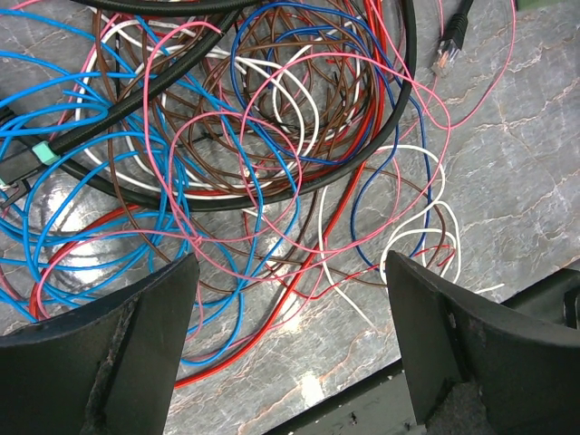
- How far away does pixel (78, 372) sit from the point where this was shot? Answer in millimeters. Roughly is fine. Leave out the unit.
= 68
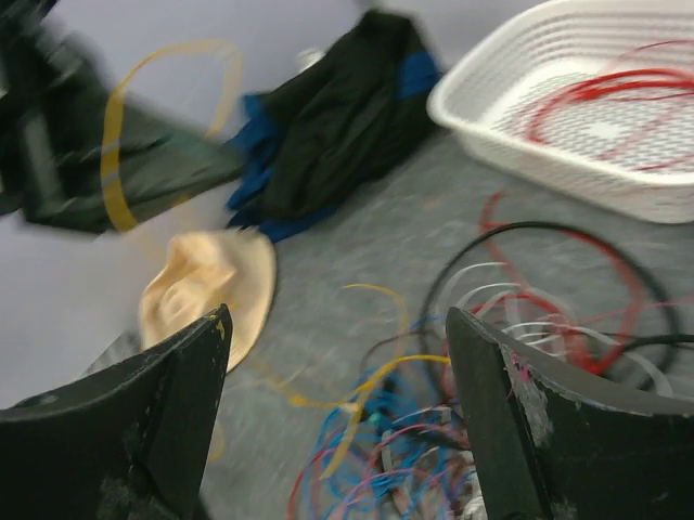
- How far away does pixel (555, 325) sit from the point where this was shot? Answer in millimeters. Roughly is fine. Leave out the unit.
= 378
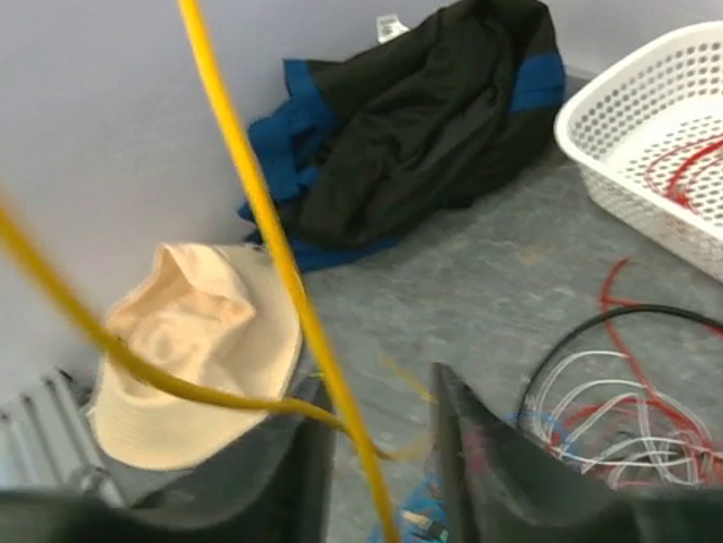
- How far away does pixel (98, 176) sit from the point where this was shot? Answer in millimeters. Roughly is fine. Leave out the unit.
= 673
